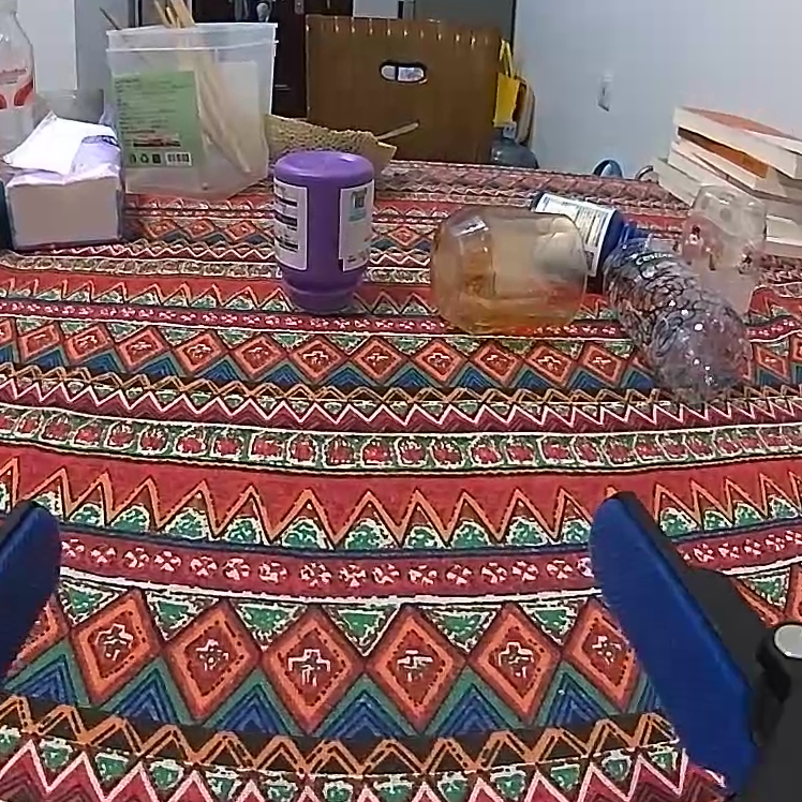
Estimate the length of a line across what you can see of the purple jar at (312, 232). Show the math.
Physical size ≈ 5.9 cm
Opposite edges: (275, 232), (370, 232)
Size in the image = 370 − 275 = 95 px
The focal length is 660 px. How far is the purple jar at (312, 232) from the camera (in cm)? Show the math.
Depth = focal length × physical size ÷ size in the image = 660 × 5.9 ÷ 95 = 41.0 cm
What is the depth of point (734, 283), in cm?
41.7
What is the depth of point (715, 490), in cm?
27.9
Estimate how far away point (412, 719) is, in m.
0.18
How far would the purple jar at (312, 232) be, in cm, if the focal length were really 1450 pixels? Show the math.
Depth = focal length × physical size ÷ size in the image = 1450 × 5.9 ÷ 95 = 90.1 cm
